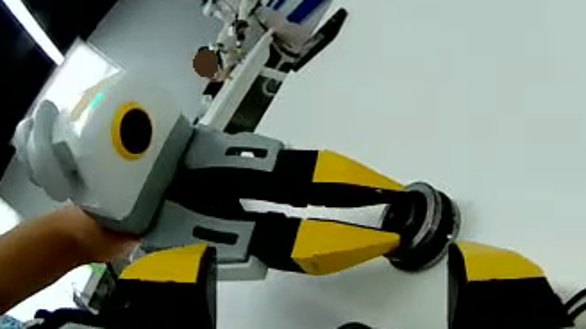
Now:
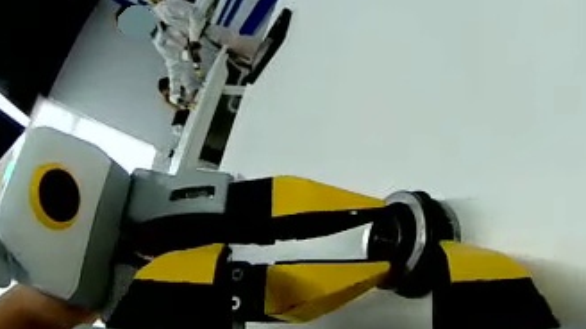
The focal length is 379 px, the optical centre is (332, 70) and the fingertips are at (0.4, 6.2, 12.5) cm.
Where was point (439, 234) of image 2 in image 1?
[445, 225]
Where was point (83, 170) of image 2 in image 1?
[158, 114]
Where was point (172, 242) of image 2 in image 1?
[220, 190]
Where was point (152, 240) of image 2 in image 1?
[202, 185]
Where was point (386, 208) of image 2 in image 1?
[406, 193]
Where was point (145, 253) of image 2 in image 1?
[193, 196]
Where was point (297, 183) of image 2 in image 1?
[338, 158]
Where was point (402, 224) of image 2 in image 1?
[416, 208]
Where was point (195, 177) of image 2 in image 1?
[250, 140]
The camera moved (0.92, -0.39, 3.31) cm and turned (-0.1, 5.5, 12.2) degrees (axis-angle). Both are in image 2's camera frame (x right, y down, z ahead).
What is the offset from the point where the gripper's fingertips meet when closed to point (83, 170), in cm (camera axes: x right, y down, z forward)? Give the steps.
Same point in image 1: (158, 114)
Lens distortion: too large to triangulate
Depth by eye ≈ 13.1 cm
Right of the camera ≈ -10.6 cm
Down from the camera ≈ 4.2 cm
Offset = (right, down, depth) - fingertips = (-10.6, 4.2, 13.1) - (0.4, 6.2, 12.5) = (-11.0, -2.0, 0.6) cm
Between the fingers? no
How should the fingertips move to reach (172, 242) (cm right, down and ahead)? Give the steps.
Same point in image 1: (220, 190)
Lens distortion: too large to triangulate
Depth by eye ≈ 15.5 cm
Right of the camera ≈ -7.6 cm
Down from the camera ≈ 8.2 cm
Offset = (right, down, depth) - fingertips = (-7.6, 8.2, 15.5) - (0.4, 6.2, 12.5) = (-8.0, 2.0, 3.0) cm
Between the fingers? no
